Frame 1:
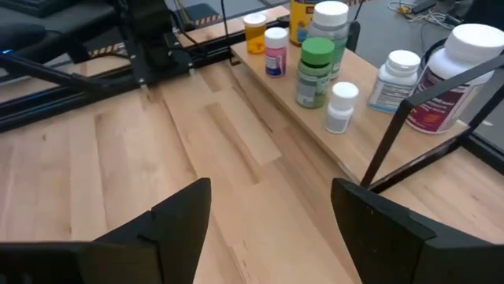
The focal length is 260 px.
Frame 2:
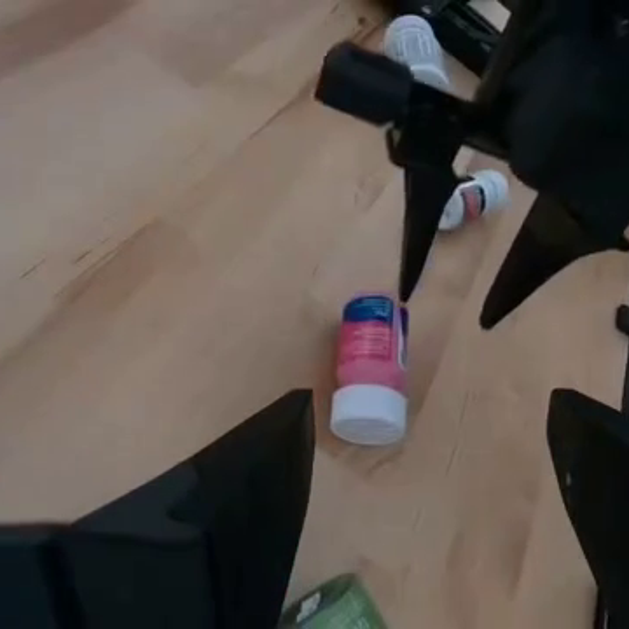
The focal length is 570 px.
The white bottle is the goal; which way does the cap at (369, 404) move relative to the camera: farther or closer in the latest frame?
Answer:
farther
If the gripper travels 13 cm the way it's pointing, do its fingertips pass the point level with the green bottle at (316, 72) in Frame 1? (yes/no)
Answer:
no
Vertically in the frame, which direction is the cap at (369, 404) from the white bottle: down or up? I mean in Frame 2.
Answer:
down
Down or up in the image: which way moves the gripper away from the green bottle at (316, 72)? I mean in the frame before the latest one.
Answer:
down
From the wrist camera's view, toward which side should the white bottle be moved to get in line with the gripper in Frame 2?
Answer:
left
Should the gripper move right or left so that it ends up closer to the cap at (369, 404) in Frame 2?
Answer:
left
